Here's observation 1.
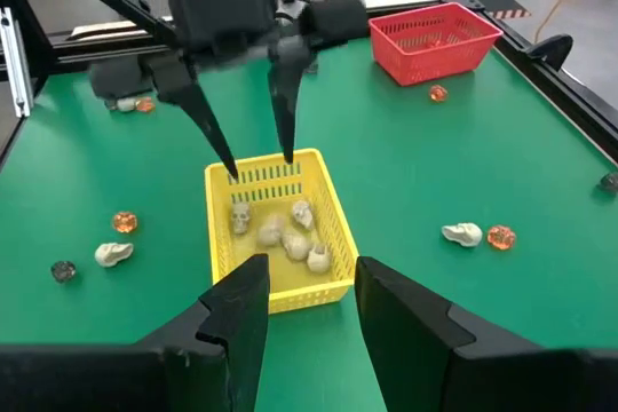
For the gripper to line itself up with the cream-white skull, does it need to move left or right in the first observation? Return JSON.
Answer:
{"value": "left"}
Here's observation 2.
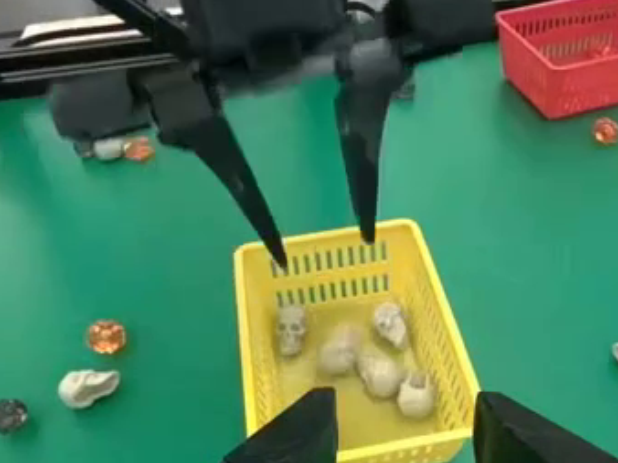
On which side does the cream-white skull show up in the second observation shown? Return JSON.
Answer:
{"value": "left"}
